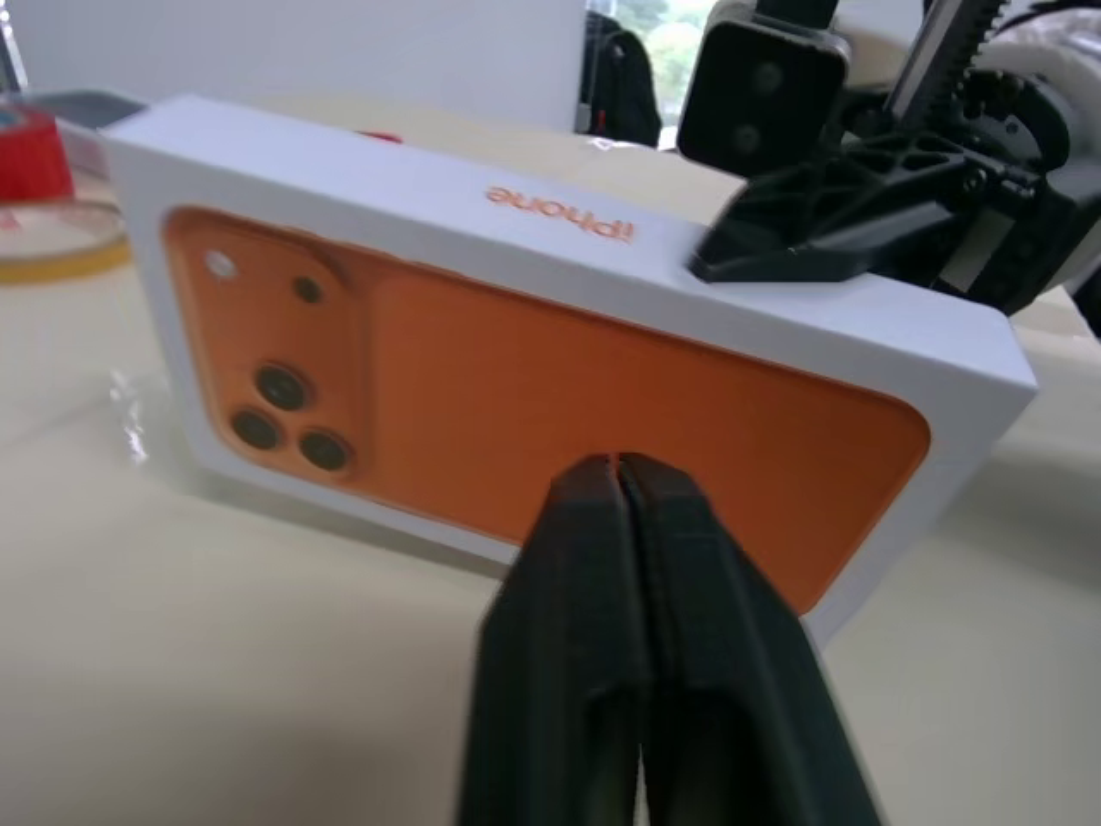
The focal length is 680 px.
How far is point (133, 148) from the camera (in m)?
0.127
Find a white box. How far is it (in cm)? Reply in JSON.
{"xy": [506, 326], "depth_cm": 13.0}
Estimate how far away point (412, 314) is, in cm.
13.4
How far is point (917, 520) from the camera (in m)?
0.136
